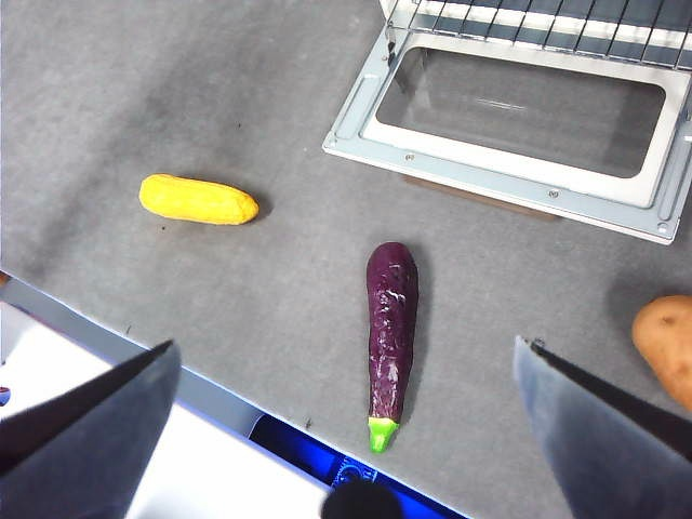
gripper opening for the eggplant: 1.4 inches.
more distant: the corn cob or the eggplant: The corn cob.
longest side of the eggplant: 6.2 inches.
